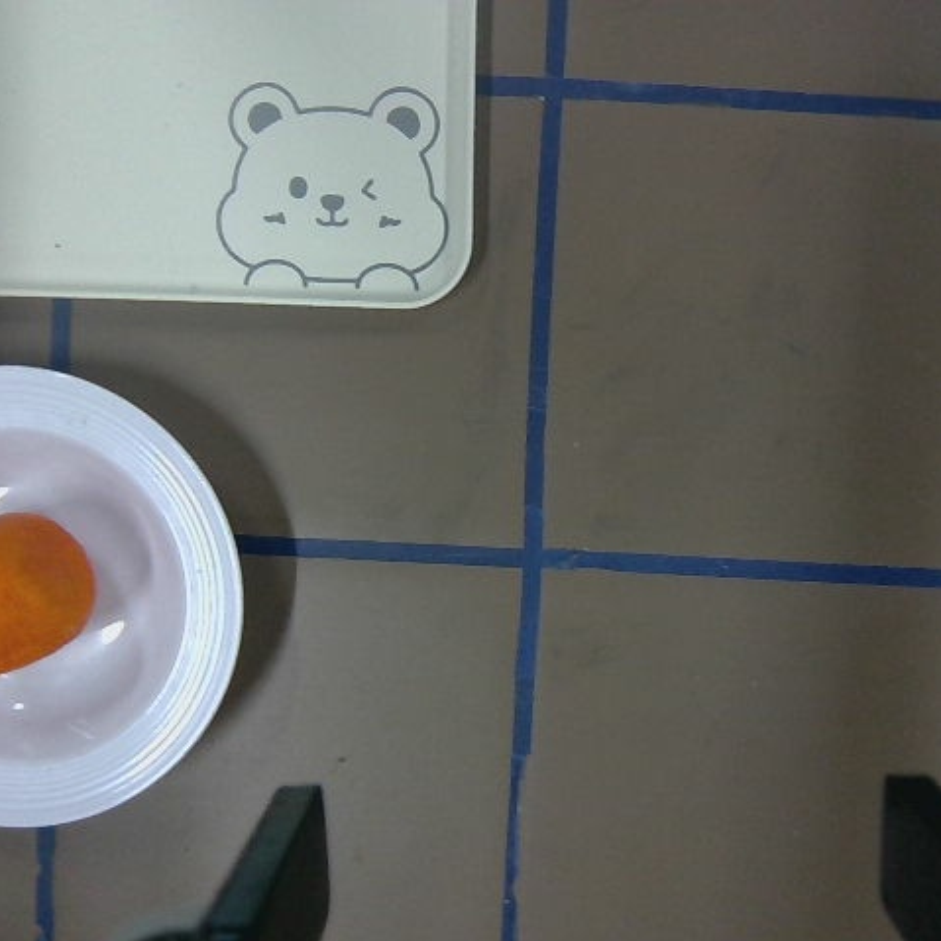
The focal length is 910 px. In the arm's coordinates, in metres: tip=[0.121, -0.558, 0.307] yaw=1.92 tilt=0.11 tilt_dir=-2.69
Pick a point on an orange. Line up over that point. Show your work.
Orange: pixel (0, 594)
Spot straight below the gripper: (563, 594)
Gap right in the picture: about -0.252 m
Gap up in the picture: about 0.012 m
Picture right, in the arm's axes = (cos(yaw), sin(yaw)) = (cos(1.92), sin(1.92)) = (-0.342, 0.940)
Picture up, in the arm's axes = (-sin(yaw), cos(yaw)) = (-0.940, -0.342)
Move = gap right * picture right + gap up * picture up = -0.252 * (-0.342, 0.940) + 0.012 * (-0.940, -0.342) = (0.075, -0.241) m
Goal = tip + move = (0.121, -0.558) + (0.075, -0.241) = (0.196, -0.799) m
Distance to move = sqrt(0.075^2 + (-0.241)^2) = 0.252 m
Already lined up (within 0.02 m)? 0.252 >= 0.02, so no
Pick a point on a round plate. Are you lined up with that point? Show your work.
Round plate: pixel (52, 741)
Spot straight below the gripper: (563, 594)
Gap right in the picture: about -0.260 m
Gap up in the picture: about -0.069 m
Picture right, in the arm's axes = (cos(yaw), sin(yaw)) = (cos(1.92), sin(1.92)) = (-0.342, 0.940)
Picture up, in the arm's axes = (-sin(yaw), cos(yaw)) = (-0.940, -0.342)
Move = gap right * picture right + gap up * picture up = -0.260 * (-0.342, 0.940) + (-0.069) * (-0.940, -0.342) = (0.154, -0.221) m
Goal = tip + move = (0.121, -0.558) + (0.154, -0.221) = (0.275, -0.779) m
Distance to move = sqrt(0.154^2 + (-0.221)^2) = 0.269 m
Lined up (within 0.02 m)? 0.269 >= 0.02, so no
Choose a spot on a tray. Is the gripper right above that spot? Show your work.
Tray: pixel (272, 152)
Spot straight below the gripper: (563, 594)
Gap right in the picture: about -0.145 m
Gap up in the picture: about 0.228 m
Picture right, in the arm's axes = (cos(yaw), sin(yaw)) = (cos(1.92), sin(1.92)) = (-0.342, 0.940)
Picture up, in the arm's axes = (-sin(yaw), cos(yaw)) = (-0.940, -0.342)
Move = gap right * picture right + gap up * picture up = -0.145 * (-0.342, 0.940) + 0.228 * (-0.940, -0.342) = (-0.165, -0.214) m
Goal = tip + move = (0.121, -0.558) + (-0.165, -0.214) = (-0.044, -0.772) m
Distance to move = sqrt((-0.165)^2 + (-0.214)^2) = 0.270 m
Lined up (within 0.02 m)? 0.270 >= 0.02, so no
